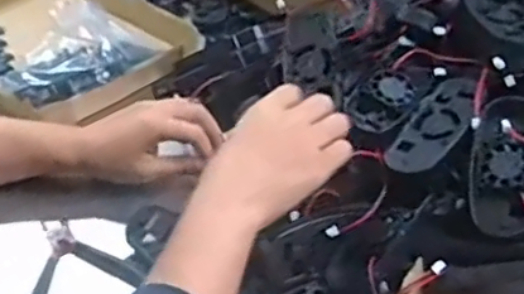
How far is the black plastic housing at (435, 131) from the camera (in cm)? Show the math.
Endpoints: (471, 77), (403, 174)
True size ≈ 9.7 cm
Apparent size = √((471 - 403)² + (174 - 77)²) = 118 px
Focal length ≈ 730 px
Depth = focal length · true size / apparent size = 730 · 9.7 / 118 = 60.0 cm
